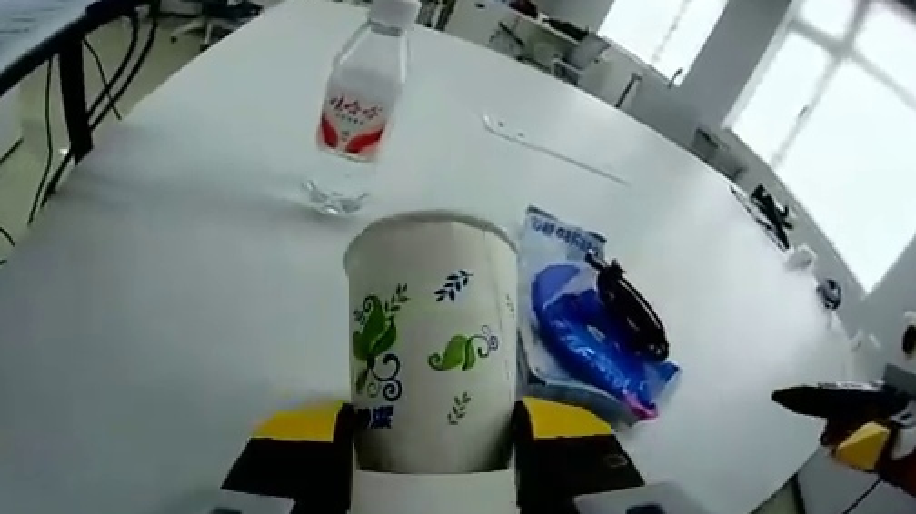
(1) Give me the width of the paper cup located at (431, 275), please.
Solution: 5.2 cm.
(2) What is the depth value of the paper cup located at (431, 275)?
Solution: 11.4 cm.
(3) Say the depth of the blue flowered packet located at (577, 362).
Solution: 26.2 cm.
